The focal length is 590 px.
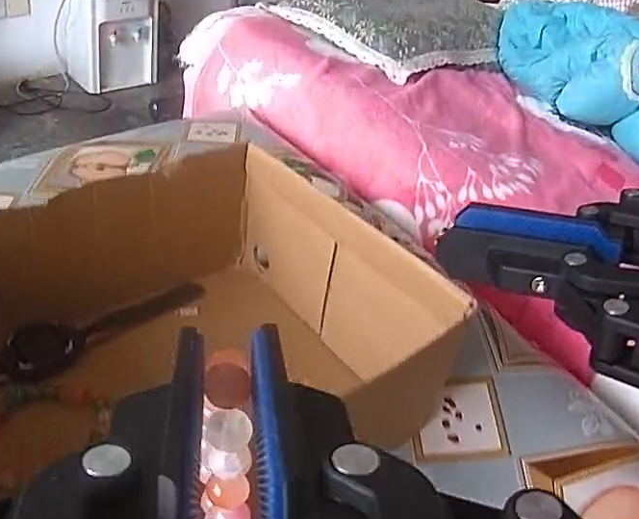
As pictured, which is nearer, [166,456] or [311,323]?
[166,456]

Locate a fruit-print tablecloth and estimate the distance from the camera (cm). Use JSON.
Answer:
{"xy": [497, 428], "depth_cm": 37.3}

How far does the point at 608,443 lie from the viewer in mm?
360

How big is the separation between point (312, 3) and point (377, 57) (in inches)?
6.74

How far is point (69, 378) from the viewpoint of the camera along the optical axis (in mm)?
349

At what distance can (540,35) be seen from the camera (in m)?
0.936

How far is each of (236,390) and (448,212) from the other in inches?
18.63

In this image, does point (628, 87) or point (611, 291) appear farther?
point (628, 87)

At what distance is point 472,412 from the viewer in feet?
1.256

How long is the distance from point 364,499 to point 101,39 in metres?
1.920

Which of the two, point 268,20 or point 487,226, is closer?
point 487,226

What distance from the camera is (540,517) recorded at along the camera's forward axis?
0.071m

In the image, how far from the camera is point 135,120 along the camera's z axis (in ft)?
5.549

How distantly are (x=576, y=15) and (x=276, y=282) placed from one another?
0.832 metres

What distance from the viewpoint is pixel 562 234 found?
185 mm

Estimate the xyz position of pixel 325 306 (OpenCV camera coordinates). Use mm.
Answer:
(5, 32, 406)

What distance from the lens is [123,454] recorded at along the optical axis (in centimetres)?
7.8

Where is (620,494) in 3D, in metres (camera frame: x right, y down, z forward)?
(0.200, 0.153, 0.328)
